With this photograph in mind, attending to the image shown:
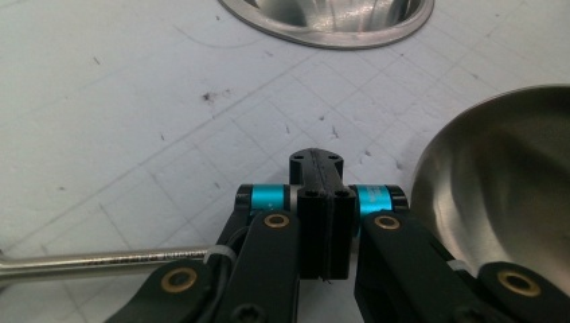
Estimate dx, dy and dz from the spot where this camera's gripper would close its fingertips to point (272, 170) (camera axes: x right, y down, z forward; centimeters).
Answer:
(-1.5, -0.4, 0.2)

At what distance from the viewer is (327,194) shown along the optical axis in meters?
0.07

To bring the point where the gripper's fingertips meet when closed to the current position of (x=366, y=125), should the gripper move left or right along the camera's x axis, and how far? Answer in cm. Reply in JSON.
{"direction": "right", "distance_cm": 2.7}

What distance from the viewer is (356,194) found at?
0.08 m

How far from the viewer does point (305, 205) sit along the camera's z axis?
7.4 centimetres

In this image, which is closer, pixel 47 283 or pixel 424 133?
pixel 47 283

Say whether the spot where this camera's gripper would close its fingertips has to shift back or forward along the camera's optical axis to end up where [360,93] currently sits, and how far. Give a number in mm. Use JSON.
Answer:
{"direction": "forward", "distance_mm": 28}

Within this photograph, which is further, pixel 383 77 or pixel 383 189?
pixel 383 77

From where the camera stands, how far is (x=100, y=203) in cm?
10.2

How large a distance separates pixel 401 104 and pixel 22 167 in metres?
0.16

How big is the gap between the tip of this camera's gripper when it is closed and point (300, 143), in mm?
18

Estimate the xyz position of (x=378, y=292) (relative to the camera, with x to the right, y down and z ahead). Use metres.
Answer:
(0.021, 0.029, 0.065)

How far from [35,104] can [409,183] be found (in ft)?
0.52

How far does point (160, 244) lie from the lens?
0.318 ft

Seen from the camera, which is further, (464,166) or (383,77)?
(383,77)

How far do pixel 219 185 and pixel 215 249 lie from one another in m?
0.05

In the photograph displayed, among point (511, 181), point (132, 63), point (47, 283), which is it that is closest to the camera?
point (47, 283)

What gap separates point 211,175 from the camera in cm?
11.2

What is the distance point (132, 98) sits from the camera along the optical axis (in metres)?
0.13

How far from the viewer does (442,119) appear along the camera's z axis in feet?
0.45

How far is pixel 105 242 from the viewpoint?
9.5 cm

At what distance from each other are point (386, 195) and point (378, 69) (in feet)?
0.31

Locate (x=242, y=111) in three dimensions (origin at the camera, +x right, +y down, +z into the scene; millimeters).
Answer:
(-19, -22, 129)

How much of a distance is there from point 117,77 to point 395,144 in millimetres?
129

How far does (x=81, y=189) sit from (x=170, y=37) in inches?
3.45

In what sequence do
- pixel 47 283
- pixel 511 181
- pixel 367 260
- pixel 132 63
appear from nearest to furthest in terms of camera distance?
pixel 367 260, pixel 47 283, pixel 511 181, pixel 132 63

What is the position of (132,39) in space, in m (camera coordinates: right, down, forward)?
(-0.077, -0.061, 0.145)
